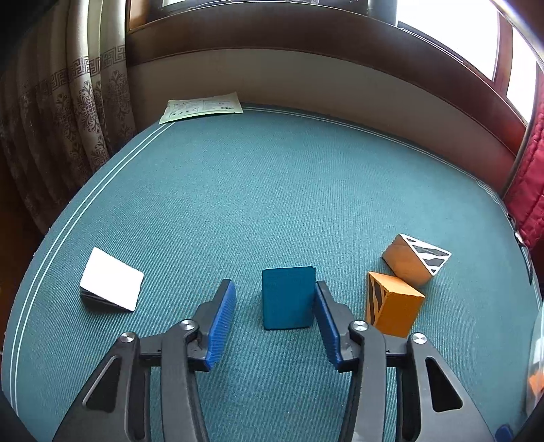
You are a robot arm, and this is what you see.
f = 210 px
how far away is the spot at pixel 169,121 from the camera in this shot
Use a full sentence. The spot at pixel 169,121 lies at roughly 0.287 meters from the camera.
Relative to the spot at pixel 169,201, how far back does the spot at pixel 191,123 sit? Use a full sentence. The depth of the spot at pixel 191,123 minus the depth of the spot at pixel 169,201 comes out to 0.109 meters.
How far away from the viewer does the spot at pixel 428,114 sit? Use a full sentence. The spot at pixel 428,114 appears at a camera distance of 0.298 meters.
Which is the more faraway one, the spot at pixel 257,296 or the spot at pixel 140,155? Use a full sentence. Of the spot at pixel 257,296 and the spot at pixel 140,155, the more distant from the viewpoint is the spot at pixel 140,155.
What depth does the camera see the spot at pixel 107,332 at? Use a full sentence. The camera sees the spot at pixel 107,332 at a depth of 0.095 meters.
